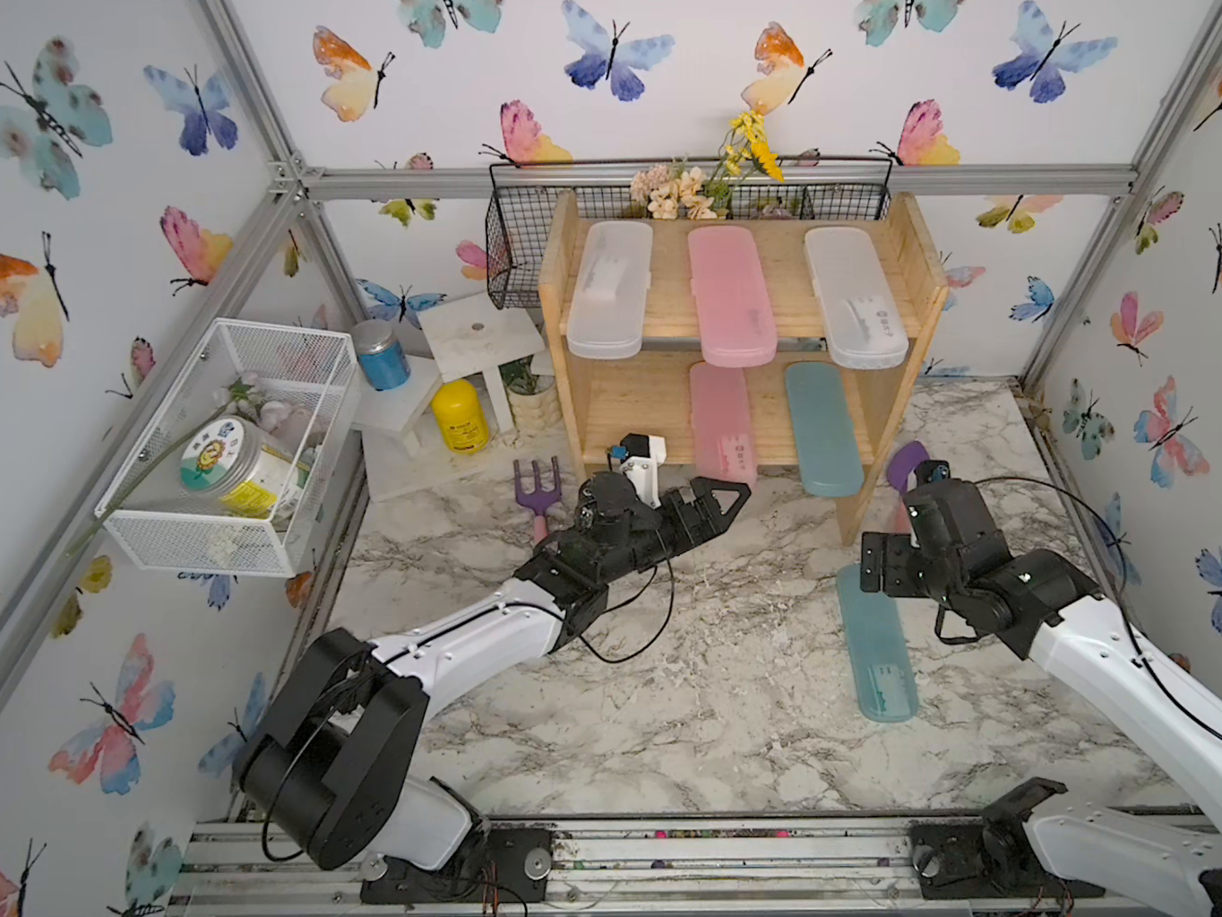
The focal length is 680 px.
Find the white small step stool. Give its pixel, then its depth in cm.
(450, 410), 103.8 cm
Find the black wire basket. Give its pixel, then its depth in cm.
(519, 198), 95.4 cm
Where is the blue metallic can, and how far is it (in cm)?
(382, 359), 97.3 cm
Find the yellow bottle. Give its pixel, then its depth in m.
(465, 428), 1.060 m
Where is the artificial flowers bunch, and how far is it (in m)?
(675, 190), 0.829 m
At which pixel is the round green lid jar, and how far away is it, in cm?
(228, 457), 63.9 cm
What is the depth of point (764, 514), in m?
1.060
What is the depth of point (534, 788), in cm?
81.2
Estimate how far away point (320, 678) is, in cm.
45.4
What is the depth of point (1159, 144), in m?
0.902
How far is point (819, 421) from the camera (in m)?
0.888
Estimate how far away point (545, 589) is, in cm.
62.9
